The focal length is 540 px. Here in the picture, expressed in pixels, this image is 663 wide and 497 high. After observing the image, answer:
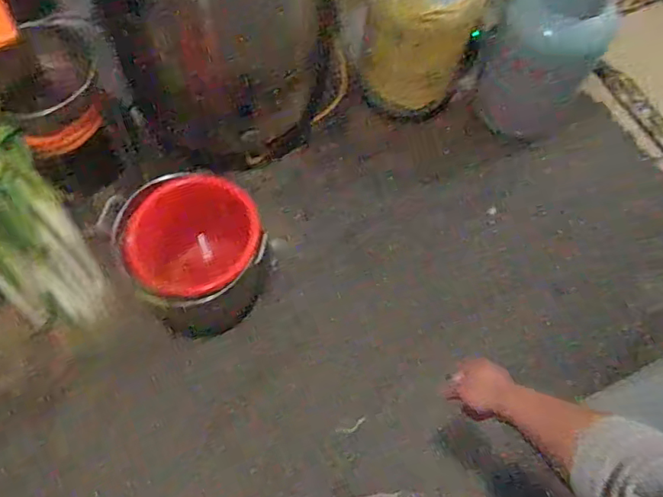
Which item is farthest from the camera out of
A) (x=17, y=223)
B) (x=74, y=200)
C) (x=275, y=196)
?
(x=275, y=196)

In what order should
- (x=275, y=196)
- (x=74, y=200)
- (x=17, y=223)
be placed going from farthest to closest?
(x=275, y=196) > (x=74, y=200) > (x=17, y=223)

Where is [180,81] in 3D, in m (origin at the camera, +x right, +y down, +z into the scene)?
(-0.435, -0.481, 1.538)

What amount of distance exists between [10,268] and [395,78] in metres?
1.387

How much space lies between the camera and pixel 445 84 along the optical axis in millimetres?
1858

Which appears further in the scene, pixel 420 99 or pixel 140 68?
pixel 420 99

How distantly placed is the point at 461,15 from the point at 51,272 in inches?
58.69

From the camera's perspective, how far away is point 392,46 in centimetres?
189.2

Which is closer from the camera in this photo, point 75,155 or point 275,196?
point 75,155

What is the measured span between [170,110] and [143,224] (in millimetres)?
389

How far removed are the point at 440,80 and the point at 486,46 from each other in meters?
0.182

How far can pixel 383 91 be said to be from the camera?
6.574 ft

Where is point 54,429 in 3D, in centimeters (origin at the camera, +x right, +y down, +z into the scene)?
(-84.1, 55.0, 160.6)

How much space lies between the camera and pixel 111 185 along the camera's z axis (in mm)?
1588

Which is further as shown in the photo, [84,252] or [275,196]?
[275,196]

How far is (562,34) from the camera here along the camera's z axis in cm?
162.5

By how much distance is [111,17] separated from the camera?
141.3 cm

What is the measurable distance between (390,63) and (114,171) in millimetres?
1007

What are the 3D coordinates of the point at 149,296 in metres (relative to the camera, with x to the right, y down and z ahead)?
(-0.496, 0.129, 1.450)

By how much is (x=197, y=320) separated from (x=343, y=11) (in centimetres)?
129.5

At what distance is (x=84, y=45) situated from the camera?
56.39 inches

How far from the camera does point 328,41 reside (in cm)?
200.4

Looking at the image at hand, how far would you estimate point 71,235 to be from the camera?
61.98 inches
